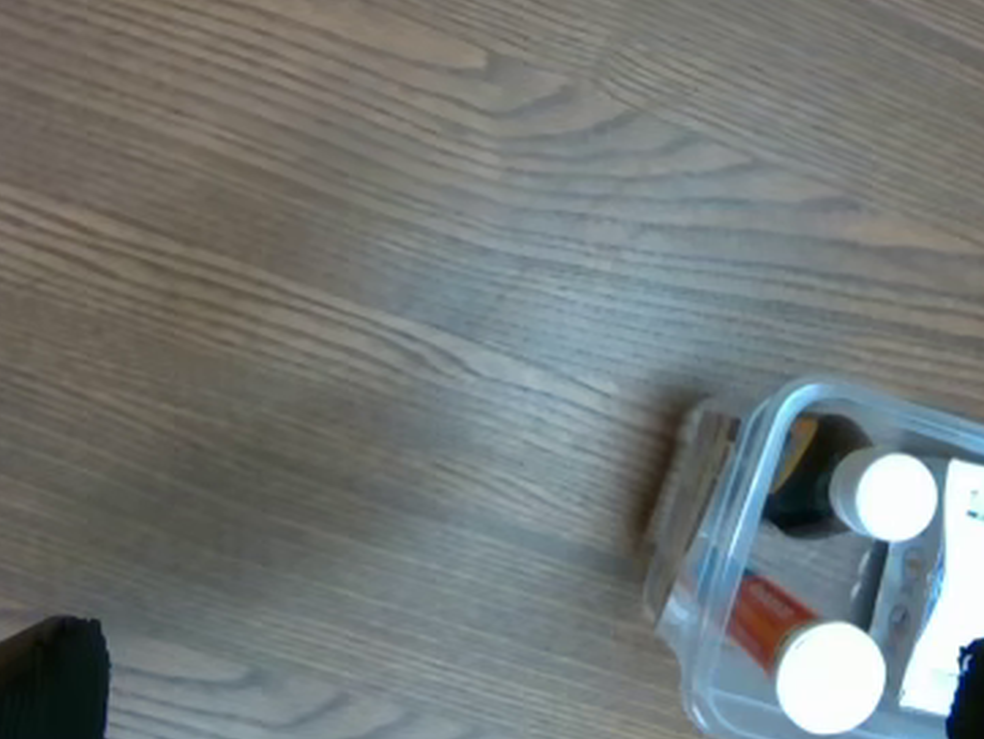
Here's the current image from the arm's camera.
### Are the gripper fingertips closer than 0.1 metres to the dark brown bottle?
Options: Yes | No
No

